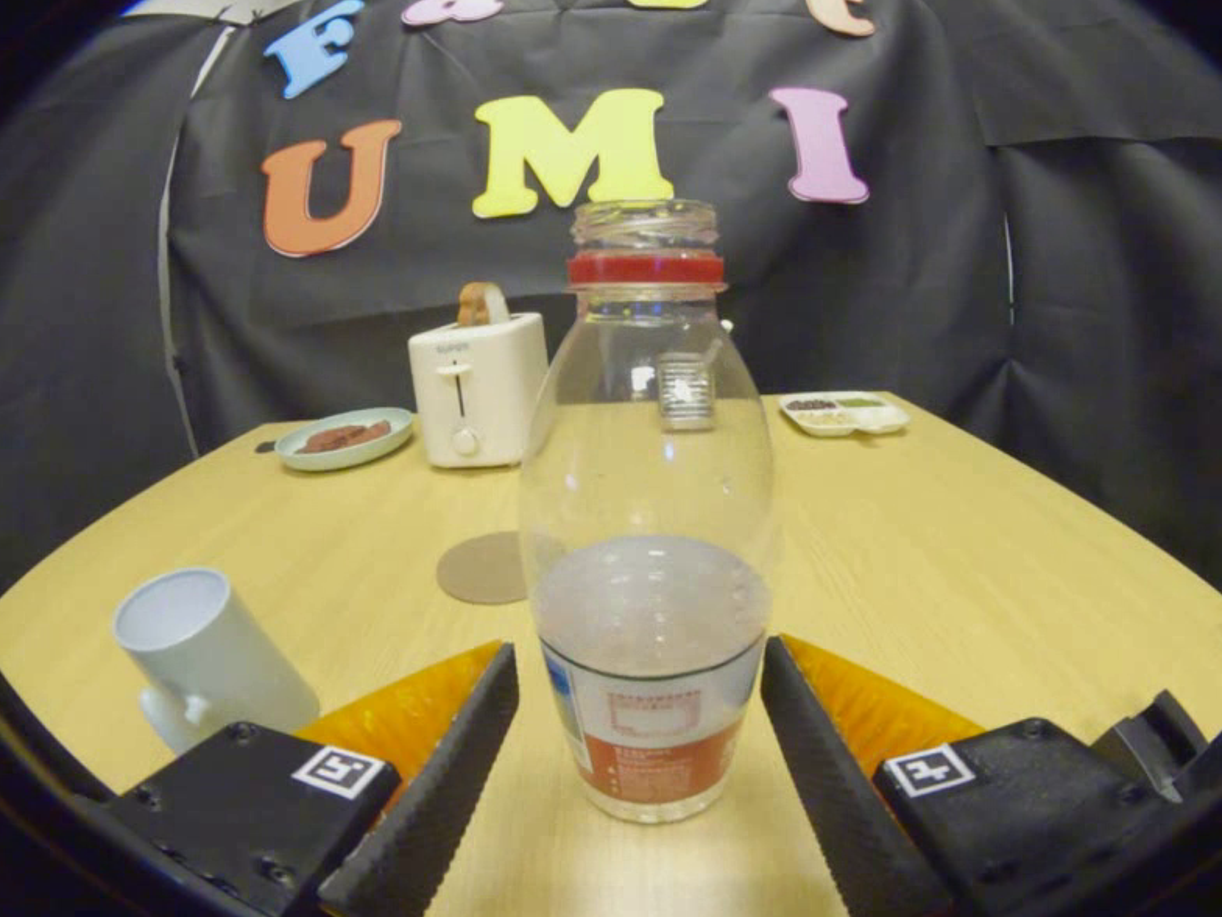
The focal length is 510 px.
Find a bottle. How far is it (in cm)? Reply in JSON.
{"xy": [647, 470], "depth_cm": 10.2}
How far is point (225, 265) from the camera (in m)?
0.770
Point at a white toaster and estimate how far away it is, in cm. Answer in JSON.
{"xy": [474, 364], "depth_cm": 48.4}
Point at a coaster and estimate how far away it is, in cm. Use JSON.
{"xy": [480, 579], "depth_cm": 32.1}
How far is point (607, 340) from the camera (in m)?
0.104
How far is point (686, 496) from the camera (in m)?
0.103
